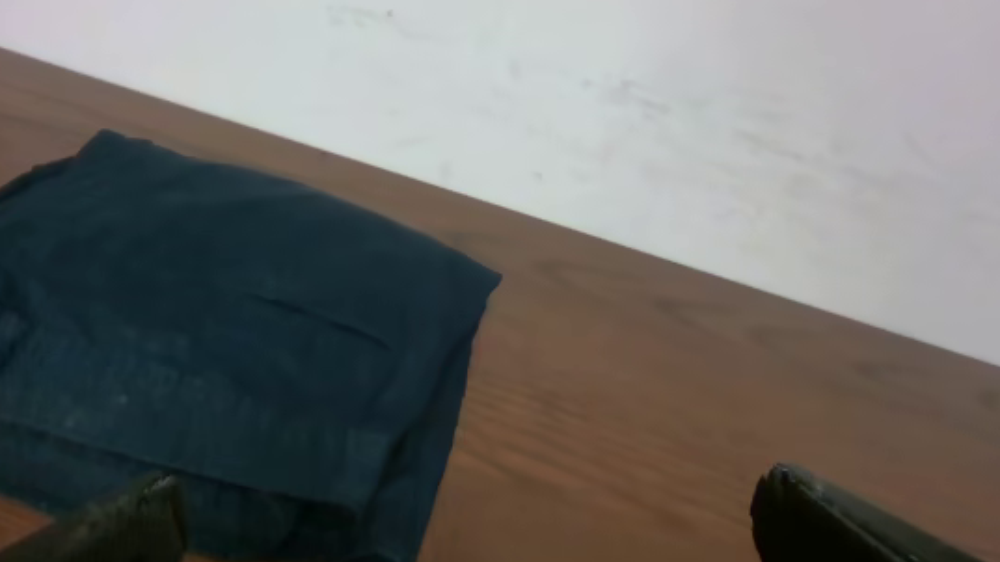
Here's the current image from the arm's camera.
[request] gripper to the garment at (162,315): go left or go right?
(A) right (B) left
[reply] (B) left
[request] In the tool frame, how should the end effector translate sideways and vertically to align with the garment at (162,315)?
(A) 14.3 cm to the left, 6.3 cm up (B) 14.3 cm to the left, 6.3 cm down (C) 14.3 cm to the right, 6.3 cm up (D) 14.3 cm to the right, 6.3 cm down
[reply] (B) 14.3 cm to the left, 6.3 cm down
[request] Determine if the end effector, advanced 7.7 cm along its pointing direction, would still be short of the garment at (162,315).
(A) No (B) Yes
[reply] (B) Yes
